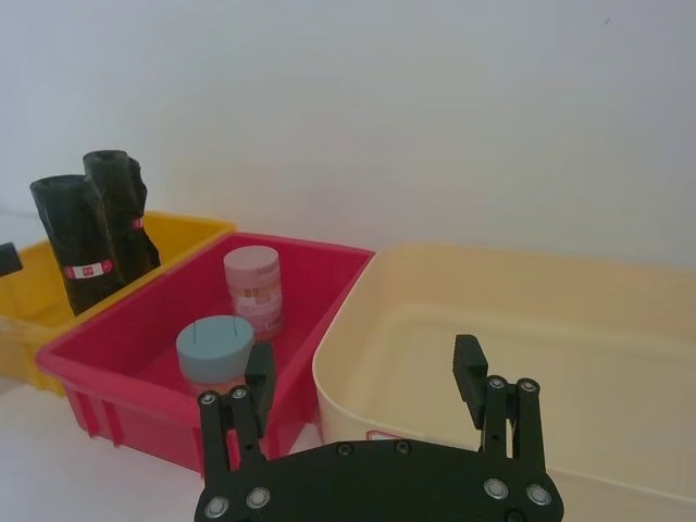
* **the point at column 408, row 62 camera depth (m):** 0.433
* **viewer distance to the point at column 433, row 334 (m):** 0.417
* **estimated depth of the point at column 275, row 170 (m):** 0.533
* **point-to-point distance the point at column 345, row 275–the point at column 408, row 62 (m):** 0.226
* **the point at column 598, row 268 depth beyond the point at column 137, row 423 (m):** 0.118
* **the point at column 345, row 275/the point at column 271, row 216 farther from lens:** point at column 271, row 216
